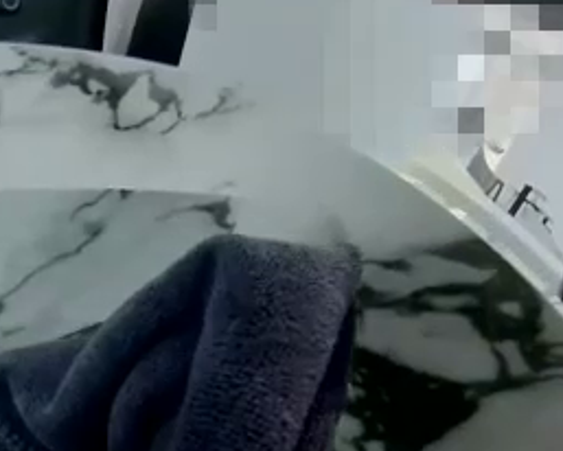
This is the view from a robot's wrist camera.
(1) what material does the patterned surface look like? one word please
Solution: marble
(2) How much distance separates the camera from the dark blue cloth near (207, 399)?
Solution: Close to 6.3 cm.
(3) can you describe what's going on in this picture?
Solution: a dark, fuzzy cloth is bunched up in front of a pale surface with dark marble-like veins. the upper right is bright and partly pixelated, and there's something black at the top left. the whole shot is a bit blurry.
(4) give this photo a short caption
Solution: dark cloth against a marble-patterned surface
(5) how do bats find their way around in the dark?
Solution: most bats use echolocation, making sounds and listening for the echoes.
